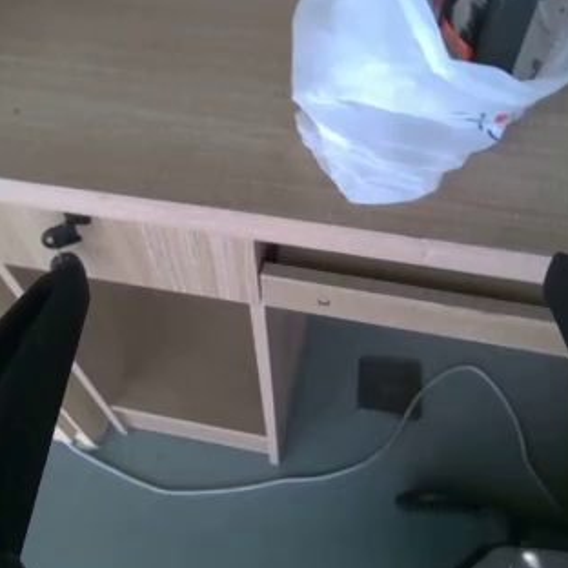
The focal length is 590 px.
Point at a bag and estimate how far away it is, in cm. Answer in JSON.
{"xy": [406, 108], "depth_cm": 34.1}
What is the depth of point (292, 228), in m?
0.408
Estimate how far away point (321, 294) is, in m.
0.508
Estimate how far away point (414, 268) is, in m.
0.473
